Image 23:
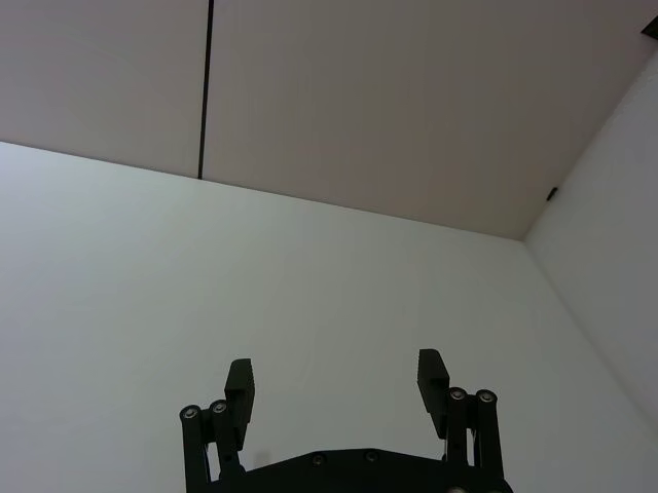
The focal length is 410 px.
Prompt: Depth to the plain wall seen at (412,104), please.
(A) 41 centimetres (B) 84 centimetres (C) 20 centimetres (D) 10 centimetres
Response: (A)

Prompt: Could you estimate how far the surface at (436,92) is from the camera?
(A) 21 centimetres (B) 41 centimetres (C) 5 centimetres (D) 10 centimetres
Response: (B)

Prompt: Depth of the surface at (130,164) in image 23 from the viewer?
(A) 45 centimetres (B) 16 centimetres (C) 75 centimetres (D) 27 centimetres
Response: (A)

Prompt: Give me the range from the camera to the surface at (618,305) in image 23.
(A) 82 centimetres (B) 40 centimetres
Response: (B)

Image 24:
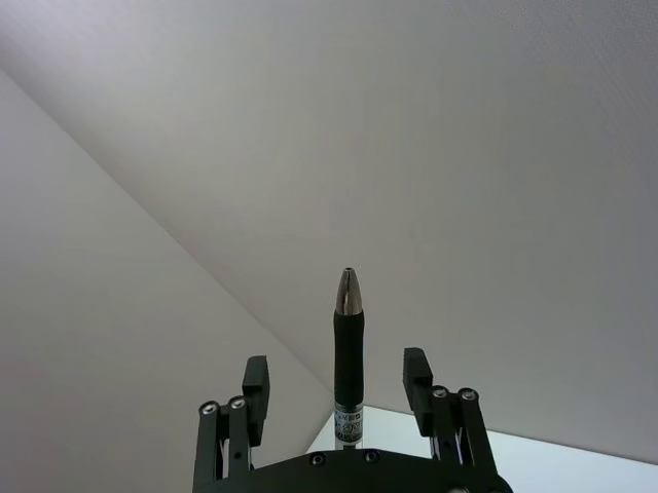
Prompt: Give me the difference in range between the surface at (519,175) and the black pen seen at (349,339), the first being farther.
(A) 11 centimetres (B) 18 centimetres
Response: (A)

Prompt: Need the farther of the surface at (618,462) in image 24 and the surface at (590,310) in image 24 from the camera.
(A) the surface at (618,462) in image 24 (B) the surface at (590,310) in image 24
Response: (A)

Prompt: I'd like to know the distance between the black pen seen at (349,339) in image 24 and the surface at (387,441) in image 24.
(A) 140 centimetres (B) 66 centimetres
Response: (B)

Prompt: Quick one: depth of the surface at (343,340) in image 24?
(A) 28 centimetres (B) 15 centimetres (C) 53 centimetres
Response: (B)

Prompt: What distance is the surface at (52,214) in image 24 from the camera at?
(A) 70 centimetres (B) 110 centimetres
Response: (A)

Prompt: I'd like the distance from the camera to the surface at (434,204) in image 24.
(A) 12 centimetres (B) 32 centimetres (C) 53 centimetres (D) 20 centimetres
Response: (B)

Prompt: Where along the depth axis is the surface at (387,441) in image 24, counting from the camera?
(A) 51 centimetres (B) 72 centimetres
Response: (B)

